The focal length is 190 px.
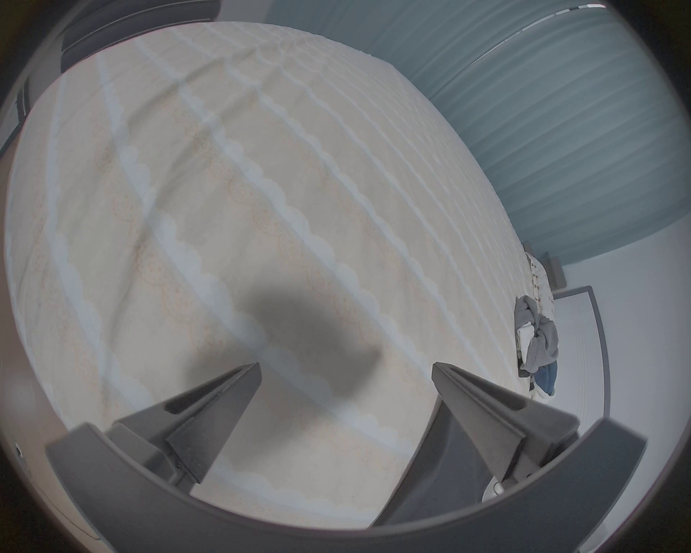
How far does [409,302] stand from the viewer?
177 mm

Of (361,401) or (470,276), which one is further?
(470,276)

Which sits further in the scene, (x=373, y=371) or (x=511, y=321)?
(x=511, y=321)

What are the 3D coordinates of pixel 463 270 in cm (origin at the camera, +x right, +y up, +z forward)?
(18.8, 1.1, 26.5)

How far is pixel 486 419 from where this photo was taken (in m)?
0.045

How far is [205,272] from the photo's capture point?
0.306 ft

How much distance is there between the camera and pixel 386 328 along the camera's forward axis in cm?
15.4

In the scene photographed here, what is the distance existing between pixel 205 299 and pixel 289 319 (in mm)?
52

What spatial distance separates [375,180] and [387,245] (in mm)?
83

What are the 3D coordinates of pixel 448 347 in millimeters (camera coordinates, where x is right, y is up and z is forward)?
(123, -84, 197)

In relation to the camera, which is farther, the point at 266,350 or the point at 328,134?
the point at 328,134

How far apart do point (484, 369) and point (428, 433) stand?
0.169 meters

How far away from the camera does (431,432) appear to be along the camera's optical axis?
0.146 meters

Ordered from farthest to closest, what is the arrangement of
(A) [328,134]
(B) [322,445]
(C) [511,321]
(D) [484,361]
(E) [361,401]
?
(C) [511,321] → (D) [484,361] → (A) [328,134] → (E) [361,401] → (B) [322,445]

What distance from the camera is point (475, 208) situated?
1.351 feet

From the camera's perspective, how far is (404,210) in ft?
0.701

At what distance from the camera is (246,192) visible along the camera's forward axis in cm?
11.8

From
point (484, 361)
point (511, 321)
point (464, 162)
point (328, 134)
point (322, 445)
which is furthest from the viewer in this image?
point (464, 162)

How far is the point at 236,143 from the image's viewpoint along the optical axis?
0.121 meters

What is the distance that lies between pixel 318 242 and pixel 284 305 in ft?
0.177

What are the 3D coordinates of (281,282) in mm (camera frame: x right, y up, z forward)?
(-41, -3, 118)

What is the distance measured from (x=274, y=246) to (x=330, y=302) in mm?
55

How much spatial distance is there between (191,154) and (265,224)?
0.276ft
